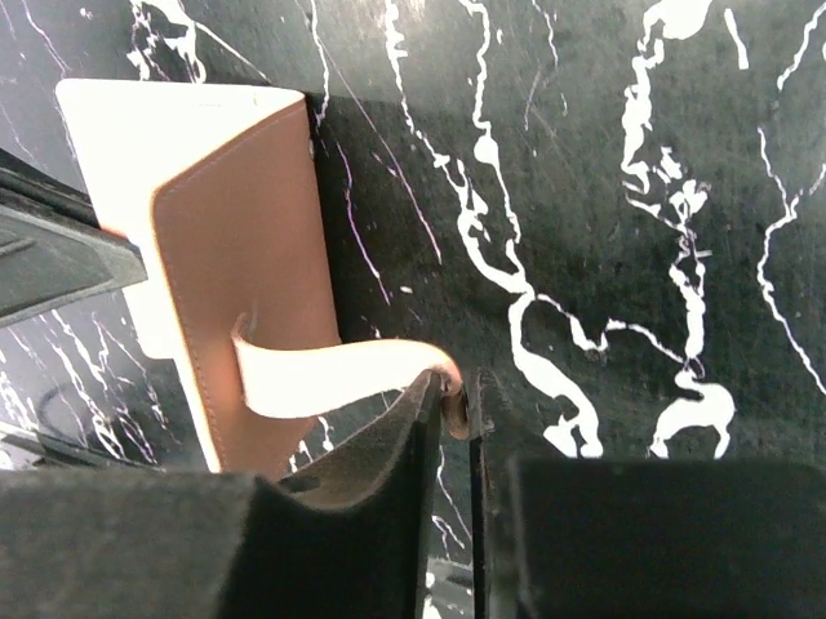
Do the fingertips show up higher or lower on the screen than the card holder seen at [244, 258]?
The fingertips are lower in the image.

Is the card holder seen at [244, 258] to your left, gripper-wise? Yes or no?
Yes.

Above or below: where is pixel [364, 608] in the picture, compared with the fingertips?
In the picture, pixel [364, 608] is below the fingertips.

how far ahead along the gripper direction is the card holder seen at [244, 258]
Roughly 27 mm ahead of the tips.

